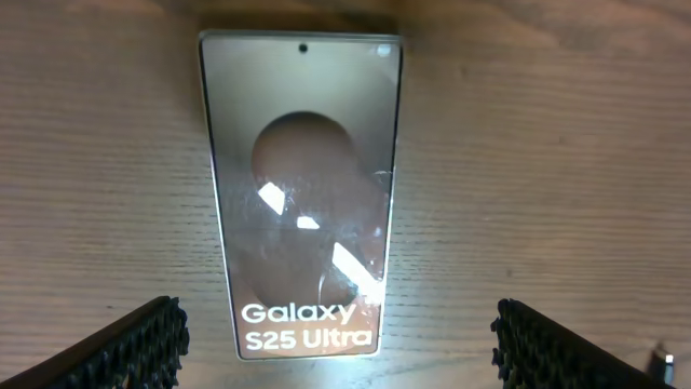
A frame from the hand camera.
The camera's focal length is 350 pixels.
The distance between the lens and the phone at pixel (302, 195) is 149 mm.
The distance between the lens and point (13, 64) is 129 mm.
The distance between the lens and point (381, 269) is 172 mm.
